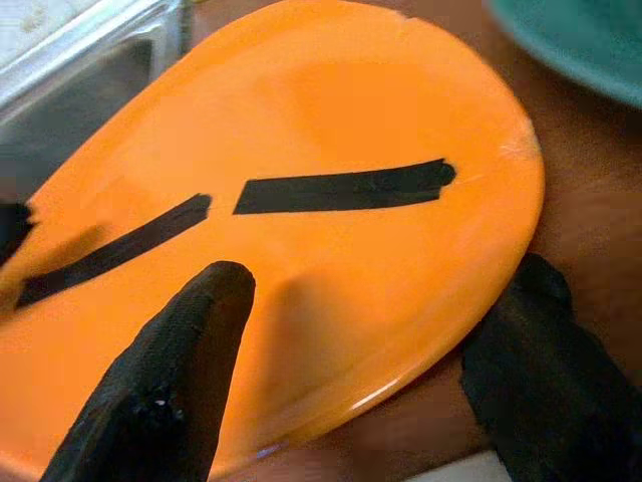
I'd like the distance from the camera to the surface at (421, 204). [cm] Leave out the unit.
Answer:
11.5
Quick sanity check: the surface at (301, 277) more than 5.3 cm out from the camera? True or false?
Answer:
true
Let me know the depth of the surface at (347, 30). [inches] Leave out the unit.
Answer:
7.1
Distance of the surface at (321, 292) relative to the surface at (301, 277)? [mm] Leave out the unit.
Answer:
10
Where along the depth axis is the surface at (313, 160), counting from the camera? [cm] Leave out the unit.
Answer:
14.9
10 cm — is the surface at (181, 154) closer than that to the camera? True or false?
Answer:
false
